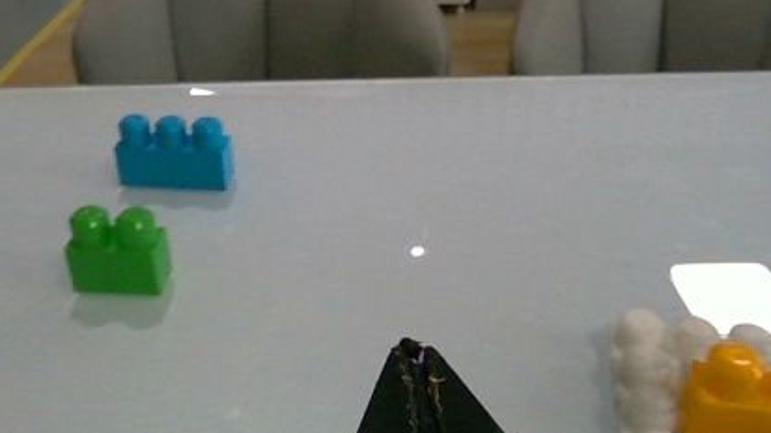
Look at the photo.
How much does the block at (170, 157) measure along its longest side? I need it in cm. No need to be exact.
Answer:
Maybe 10 cm.
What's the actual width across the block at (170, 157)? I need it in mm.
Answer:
Somewhere near 61 mm.
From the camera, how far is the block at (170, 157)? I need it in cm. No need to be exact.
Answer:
Close to 63 cm.
